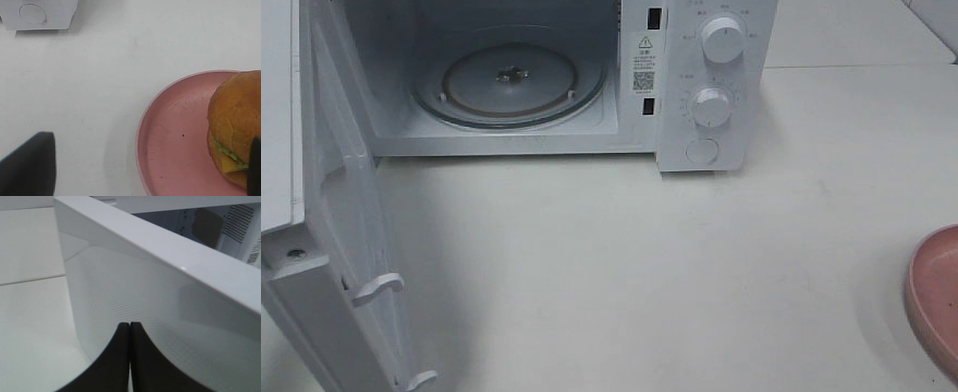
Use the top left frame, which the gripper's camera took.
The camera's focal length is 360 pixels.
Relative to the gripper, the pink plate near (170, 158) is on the right.
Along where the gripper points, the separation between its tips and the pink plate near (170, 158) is 214 millimeters.
